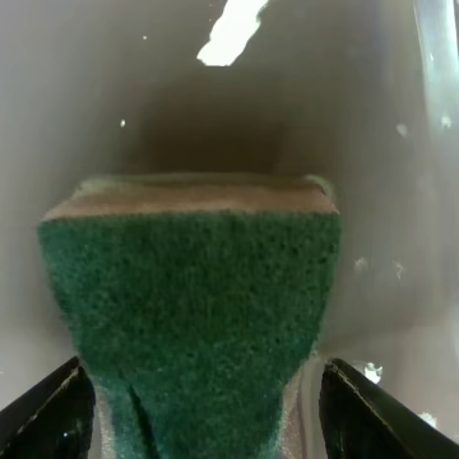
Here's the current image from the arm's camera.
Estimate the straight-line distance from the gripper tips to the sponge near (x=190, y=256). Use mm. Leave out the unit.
40
